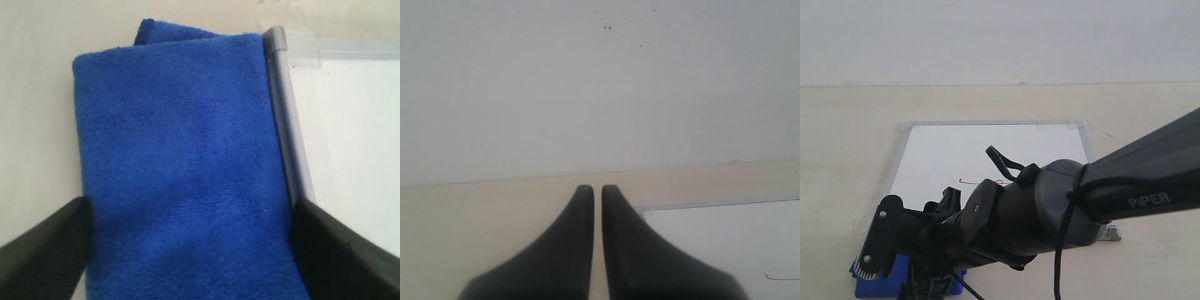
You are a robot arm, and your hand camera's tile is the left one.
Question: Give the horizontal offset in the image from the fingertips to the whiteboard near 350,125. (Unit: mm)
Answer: 87 mm right.

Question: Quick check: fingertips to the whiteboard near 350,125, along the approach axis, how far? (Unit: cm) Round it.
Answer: About 6 cm.

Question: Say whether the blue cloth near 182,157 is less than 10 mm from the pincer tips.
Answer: No.

